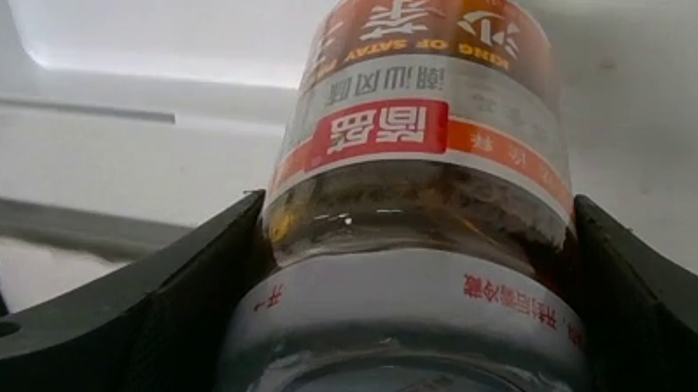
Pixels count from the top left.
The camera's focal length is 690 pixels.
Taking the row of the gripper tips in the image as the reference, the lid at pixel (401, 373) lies below it.
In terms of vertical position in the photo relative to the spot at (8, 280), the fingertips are further up.
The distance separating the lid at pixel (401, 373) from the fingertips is 0.060 meters.
